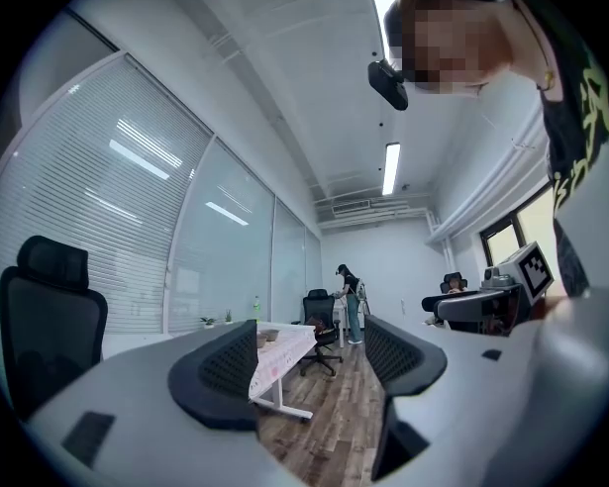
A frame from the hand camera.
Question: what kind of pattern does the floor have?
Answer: wood plank pattern

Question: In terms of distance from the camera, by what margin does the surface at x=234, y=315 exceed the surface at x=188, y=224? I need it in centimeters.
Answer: Approximately 26 cm

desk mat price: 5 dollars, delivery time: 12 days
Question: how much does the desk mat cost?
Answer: 5 dollars

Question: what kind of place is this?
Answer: it's an indoor office-like room with glass partitions and white walls.

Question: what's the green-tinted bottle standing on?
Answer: the table with the pinkish cover

